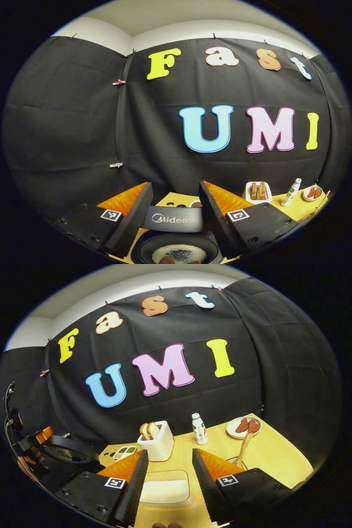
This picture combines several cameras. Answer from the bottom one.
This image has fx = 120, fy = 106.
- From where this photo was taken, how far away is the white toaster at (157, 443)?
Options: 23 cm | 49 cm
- 49 cm
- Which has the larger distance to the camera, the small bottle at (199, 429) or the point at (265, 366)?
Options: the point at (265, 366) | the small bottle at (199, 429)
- the point at (265, 366)
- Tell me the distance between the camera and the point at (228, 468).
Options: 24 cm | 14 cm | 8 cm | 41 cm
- 8 cm
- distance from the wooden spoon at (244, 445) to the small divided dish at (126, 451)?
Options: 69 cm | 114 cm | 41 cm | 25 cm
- 69 cm
